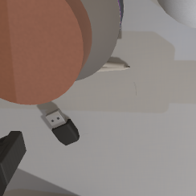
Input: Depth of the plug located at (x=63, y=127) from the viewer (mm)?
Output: 176 millimetres
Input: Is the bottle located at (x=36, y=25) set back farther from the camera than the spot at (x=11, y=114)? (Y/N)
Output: N
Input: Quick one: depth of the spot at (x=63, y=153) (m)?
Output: 0.200 metres
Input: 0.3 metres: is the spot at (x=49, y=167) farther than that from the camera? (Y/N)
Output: N
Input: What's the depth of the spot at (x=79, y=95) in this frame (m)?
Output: 0.173 metres
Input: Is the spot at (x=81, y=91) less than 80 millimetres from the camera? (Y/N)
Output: N
